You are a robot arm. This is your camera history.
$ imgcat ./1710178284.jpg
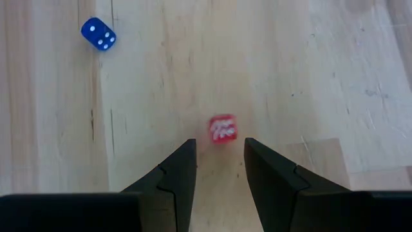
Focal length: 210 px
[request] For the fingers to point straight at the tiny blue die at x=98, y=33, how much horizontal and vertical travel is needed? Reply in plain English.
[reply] Correction is 7.3 cm left and 5.8 cm up.
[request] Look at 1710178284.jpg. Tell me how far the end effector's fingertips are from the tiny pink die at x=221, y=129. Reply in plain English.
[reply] It measures 1.7 cm.
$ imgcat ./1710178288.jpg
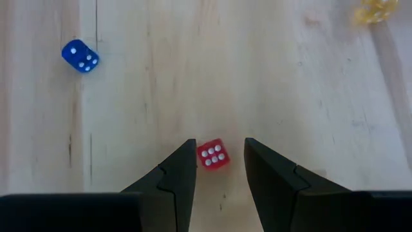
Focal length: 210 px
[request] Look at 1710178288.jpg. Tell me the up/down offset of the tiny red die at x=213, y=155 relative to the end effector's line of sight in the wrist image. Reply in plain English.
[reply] Shift 0.5 cm down to line up.
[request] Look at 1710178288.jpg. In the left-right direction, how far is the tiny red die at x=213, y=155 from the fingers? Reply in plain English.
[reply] 0.6 cm left.
